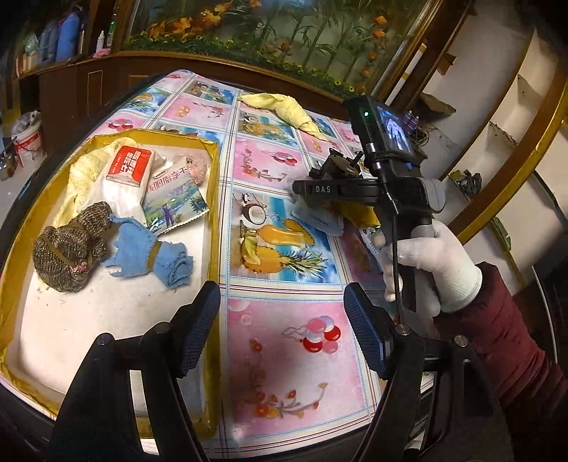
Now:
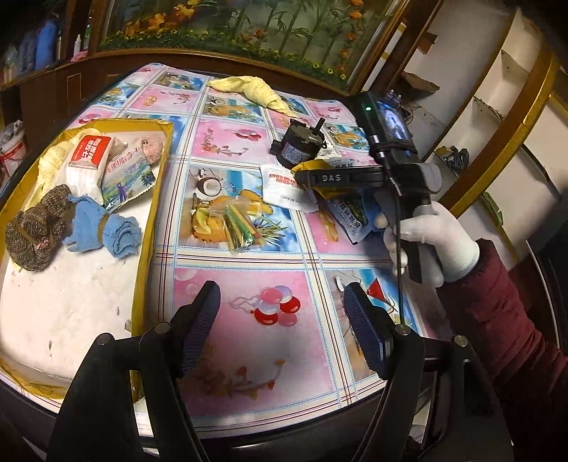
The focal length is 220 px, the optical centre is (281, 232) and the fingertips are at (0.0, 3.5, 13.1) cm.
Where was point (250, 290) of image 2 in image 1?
[299, 321]
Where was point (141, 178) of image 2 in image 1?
[190, 203]
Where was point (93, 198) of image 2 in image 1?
[139, 221]
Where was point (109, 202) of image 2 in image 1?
[153, 224]
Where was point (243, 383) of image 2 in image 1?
[293, 405]
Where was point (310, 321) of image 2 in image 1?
[348, 348]
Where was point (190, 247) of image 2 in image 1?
[241, 277]
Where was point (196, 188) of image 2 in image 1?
[242, 215]
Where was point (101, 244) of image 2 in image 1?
[149, 271]
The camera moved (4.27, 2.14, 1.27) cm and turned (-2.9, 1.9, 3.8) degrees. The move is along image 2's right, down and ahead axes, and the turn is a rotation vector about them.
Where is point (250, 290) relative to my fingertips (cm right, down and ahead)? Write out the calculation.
Match in image 1: (299, 321)
Lens distortion: small
Corrected for the turn = (299, 321) rotated by (2.9, -1.9, -3.8) degrees = (297, 307)
Disparity in x = 297 − 250 = 47 px
Pixels from centre = 297 − 281 = 16 px
Depth = (focal length × move right − pixels from centre × move ahead) ÷ disparity = (220 × 4.27 − 16 × 1.27) ÷ 47 = (939.4 − 20.32) ÷ 47 = 919.08 ÷ 47 = 19.6 cm
Right of the camera ≈ -2.8 cm
Down from the camera ≈ 5.4 cm
From the fingertips = (right, down, depth) − fingertips = (-2.8, 5.4, 19.6) − (0.0, 3.5, 13.1) = (-2.8, 1.9, 6.5) cm
Between the fingers? no
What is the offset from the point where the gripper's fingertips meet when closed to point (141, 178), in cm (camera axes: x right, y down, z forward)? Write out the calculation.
Match in image 1: (190, 203)
Lens distortion: too large to triangulate
Estimated depth ≈ 18.0 cm
Right of the camera ≈ -13.8 cm
Down from the camera ≈ -5.3 cm
From the fingertips = (right, down, depth) − fingertips = (-13.8, -5.3, 18.0) − (0.0, 3.5, 13.1) = (-13.8, -8.8, 4.9) cm
Between the fingers? no
